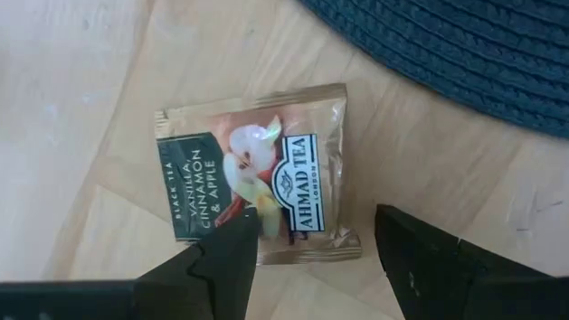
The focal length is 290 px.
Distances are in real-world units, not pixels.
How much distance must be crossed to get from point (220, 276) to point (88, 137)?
8.7 cm

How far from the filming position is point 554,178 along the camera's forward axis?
0.087 metres

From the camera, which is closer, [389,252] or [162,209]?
[389,252]

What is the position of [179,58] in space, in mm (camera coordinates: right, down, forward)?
(-37, -36, 103)

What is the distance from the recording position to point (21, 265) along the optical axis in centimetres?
13.0

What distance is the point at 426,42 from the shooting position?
88mm

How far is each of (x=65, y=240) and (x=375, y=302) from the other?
0.128 meters

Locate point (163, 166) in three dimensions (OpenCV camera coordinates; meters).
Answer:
(-0.044, 0.003, 0.108)

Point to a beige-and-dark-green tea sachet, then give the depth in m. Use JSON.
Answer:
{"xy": [253, 181], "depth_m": 0.100}

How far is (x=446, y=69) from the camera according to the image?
0.288ft

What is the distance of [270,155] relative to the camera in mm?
97

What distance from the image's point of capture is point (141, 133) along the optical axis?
11.0cm

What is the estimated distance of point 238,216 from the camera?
0.095 m

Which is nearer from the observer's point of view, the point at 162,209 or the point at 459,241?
the point at 459,241

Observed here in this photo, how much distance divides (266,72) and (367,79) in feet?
0.108

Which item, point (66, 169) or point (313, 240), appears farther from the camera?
point (66, 169)

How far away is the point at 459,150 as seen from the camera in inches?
3.58
